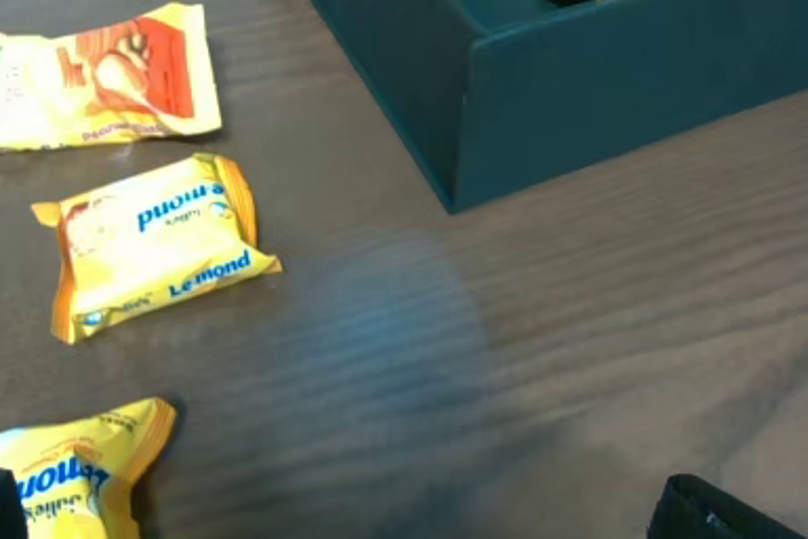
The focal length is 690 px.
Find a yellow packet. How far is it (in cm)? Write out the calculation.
Pixel: (154, 232)
Opposite edges: (61, 271), (254, 203)
Apparent size = sqrt((254 - 61)**2 + (271 - 203)**2) = 205 px
Actual size ~ 7.2 cm
Depth = focal length * actual size / apparent size = 690 * 7.2 / 205 = 24.2 cm
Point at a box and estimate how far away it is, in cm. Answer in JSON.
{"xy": [524, 85], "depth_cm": 21.9}
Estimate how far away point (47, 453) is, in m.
0.190
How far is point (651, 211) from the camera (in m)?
0.256
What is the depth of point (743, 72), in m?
0.258
